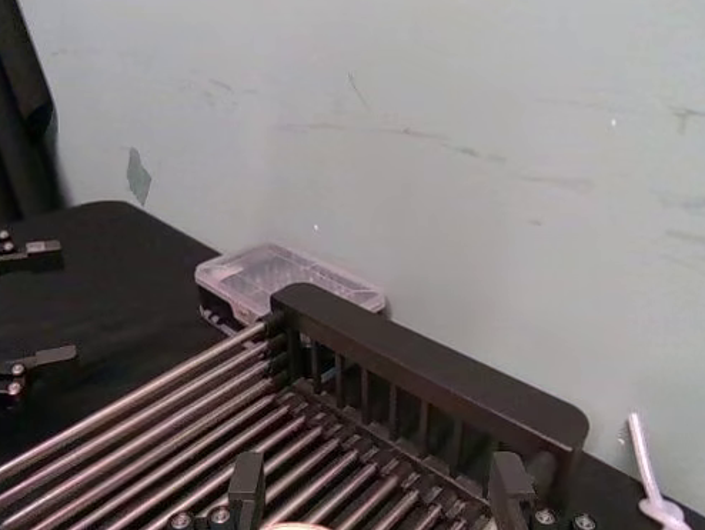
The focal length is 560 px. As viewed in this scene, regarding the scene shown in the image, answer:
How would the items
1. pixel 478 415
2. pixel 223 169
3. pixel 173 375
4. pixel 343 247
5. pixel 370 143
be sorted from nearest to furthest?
pixel 478 415 < pixel 173 375 < pixel 370 143 < pixel 343 247 < pixel 223 169

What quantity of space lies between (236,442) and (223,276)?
0.547 ft

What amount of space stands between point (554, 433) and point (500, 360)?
14.5 centimetres

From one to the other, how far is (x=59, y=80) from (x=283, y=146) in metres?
0.518

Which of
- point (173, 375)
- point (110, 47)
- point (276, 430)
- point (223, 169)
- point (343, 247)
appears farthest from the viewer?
point (110, 47)

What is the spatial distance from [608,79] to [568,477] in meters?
0.203

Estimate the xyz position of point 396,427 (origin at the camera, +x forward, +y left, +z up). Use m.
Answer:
(0.347, -0.027, -0.102)

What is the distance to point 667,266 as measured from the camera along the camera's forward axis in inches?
11.85

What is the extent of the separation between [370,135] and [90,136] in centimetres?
56.7

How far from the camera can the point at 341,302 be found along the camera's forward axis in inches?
14.76

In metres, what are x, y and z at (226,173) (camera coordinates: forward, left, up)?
(0.596, 0.132, 0.095)

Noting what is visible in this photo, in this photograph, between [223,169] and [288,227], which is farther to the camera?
[223,169]

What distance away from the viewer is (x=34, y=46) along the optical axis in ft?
2.818

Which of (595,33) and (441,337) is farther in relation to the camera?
(441,337)

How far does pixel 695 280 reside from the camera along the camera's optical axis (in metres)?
0.292

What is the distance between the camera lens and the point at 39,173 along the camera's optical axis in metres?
0.929

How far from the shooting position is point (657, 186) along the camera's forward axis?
292 mm

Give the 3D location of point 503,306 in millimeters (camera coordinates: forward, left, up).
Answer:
(391, -105, -29)

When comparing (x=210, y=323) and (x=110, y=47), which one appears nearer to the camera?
(x=210, y=323)

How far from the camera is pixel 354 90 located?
427 millimetres

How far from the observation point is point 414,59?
1.243 feet

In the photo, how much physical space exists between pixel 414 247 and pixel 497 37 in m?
0.161

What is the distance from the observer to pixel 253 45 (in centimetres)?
49.5
